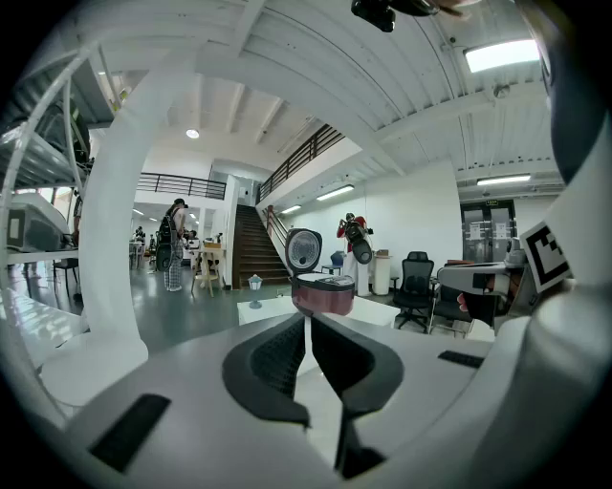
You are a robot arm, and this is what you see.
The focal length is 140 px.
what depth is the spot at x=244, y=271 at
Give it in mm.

~2943 millimetres

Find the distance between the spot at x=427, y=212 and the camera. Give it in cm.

~215.6 centimetres

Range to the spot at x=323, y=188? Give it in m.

~3.950 metres

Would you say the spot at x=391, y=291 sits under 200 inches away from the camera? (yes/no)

yes

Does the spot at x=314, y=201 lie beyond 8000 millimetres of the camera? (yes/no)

no

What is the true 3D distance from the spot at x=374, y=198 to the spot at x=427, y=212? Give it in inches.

~48.6 inches

